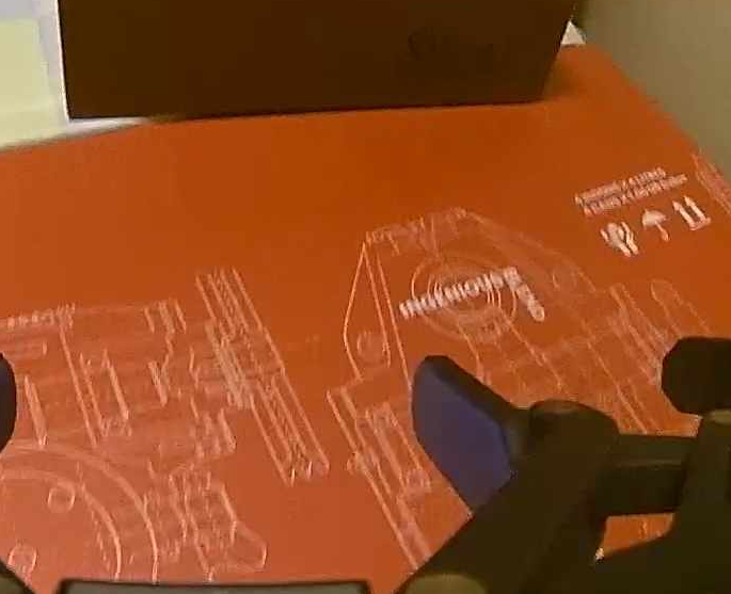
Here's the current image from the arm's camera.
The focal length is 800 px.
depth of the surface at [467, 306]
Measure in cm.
44.6 centimeters
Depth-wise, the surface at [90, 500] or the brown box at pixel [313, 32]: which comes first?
The surface at [90, 500]
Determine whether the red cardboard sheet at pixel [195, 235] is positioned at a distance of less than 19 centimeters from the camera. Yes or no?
No
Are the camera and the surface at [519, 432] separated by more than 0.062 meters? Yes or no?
Yes
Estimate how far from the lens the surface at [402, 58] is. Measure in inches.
19.8 inches
